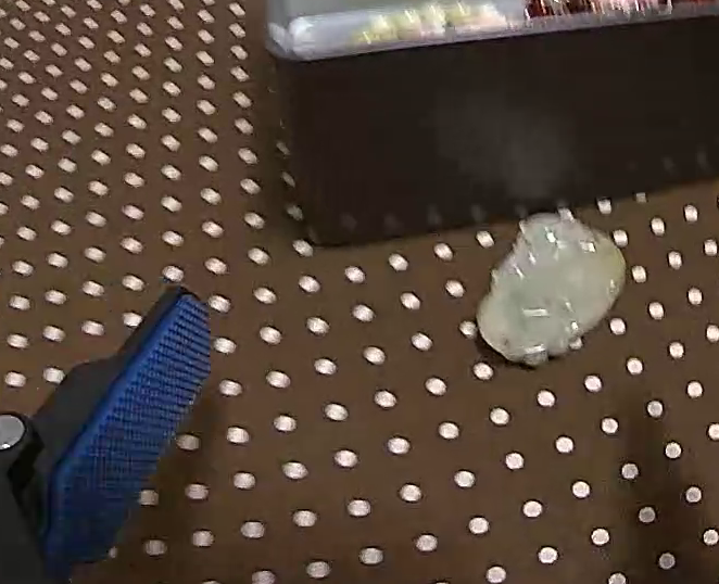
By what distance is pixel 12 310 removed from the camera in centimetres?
17.2

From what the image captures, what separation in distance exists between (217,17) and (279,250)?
0.104m

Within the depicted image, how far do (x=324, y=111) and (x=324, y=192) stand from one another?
0.027m

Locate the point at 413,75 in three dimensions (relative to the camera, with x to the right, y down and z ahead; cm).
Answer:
(1.0, -4.1, 12.3)

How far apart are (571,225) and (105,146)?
0.142 m

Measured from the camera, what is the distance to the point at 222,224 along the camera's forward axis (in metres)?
0.183

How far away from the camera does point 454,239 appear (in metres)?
0.176

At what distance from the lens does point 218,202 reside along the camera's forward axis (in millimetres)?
186

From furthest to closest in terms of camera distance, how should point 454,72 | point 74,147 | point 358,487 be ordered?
point 74,147 → point 358,487 → point 454,72

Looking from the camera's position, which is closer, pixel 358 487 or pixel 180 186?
pixel 358 487

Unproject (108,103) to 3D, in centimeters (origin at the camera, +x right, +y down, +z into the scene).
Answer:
(-8.7, -5.8, 21.1)

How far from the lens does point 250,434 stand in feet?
0.505

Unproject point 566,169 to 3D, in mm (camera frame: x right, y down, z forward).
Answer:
(51, -29, 158)

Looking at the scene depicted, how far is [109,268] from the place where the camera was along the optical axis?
0.178 metres

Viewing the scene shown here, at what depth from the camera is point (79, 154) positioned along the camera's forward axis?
0.648 ft

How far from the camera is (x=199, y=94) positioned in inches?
8.16

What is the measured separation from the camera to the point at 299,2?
0.202 m

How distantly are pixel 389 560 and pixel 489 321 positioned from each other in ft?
0.200

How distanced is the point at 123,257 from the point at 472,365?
0.097 m

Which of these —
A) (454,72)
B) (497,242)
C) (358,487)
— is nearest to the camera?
(454,72)

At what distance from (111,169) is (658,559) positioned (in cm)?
18.0

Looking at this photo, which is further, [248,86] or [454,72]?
[248,86]

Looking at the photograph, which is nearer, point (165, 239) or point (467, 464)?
point (467, 464)
